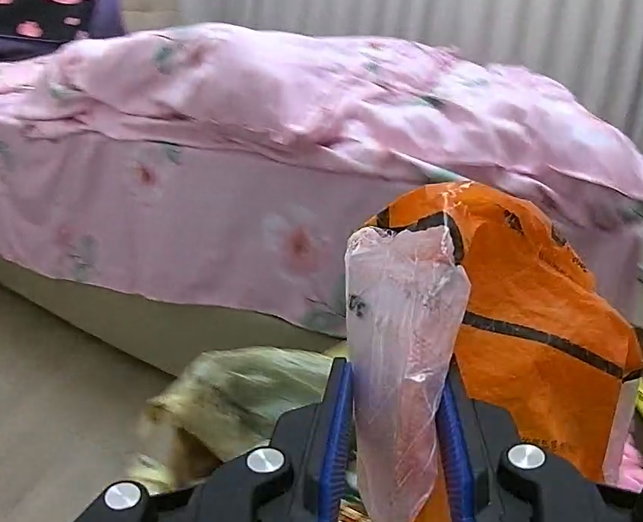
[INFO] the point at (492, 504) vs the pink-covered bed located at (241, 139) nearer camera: The point at (492, 504).
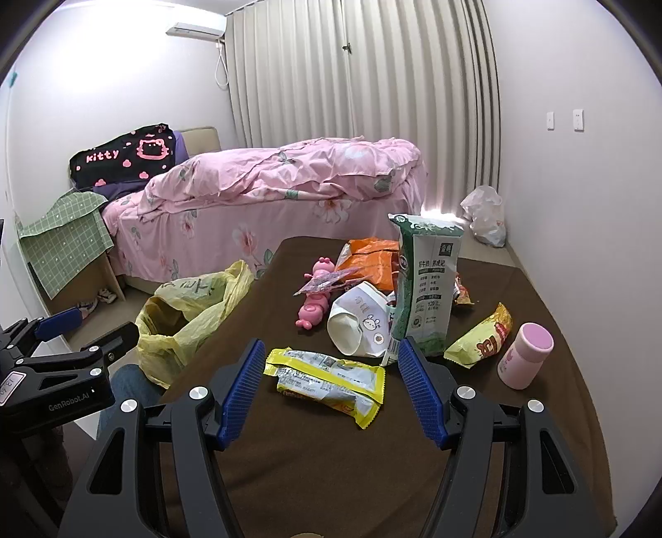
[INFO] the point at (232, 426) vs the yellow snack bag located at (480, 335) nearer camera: The point at (232, 426).
